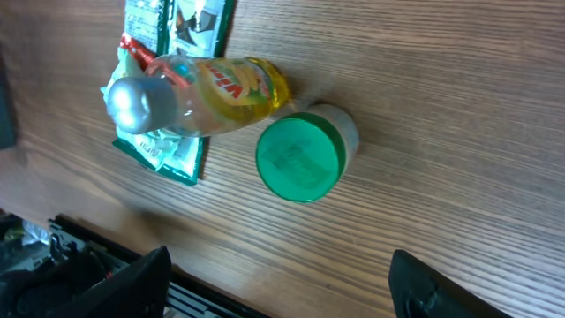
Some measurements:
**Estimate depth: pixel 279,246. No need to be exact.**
35 cm

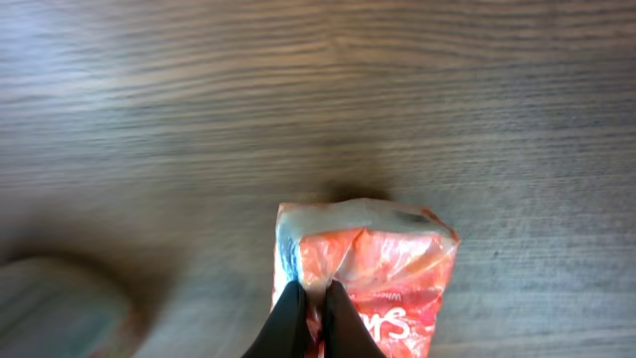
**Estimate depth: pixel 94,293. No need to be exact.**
12 cm

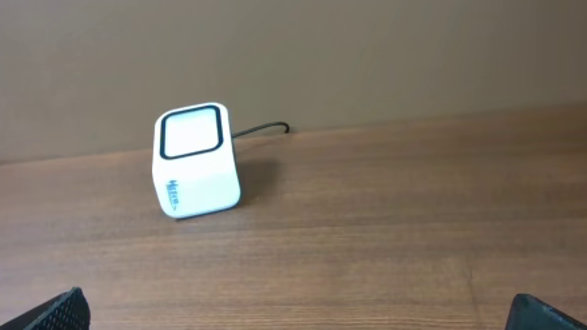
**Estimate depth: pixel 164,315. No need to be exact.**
35 cm

